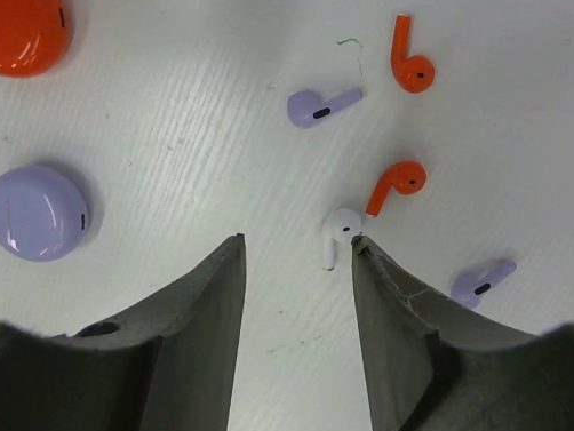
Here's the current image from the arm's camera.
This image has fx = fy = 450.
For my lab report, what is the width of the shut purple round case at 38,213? 4.8cm.
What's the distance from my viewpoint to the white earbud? 21.2cm.
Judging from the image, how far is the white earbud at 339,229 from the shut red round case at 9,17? 17.1cm.
